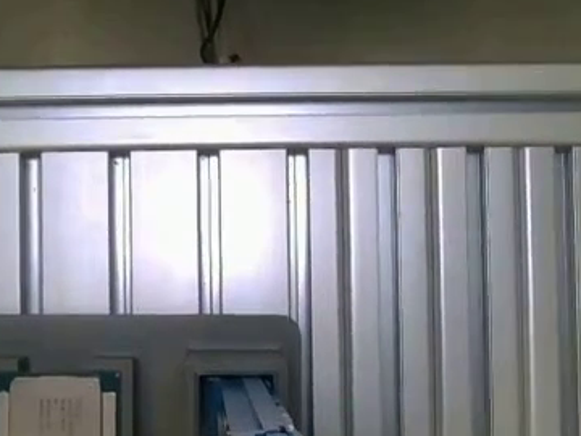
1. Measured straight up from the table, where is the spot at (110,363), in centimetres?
about 1.8 cm
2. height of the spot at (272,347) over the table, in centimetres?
about 1.5 cm
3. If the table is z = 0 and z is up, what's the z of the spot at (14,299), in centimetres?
about 0.0 cm
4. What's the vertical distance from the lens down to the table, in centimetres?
about 27.9 cm
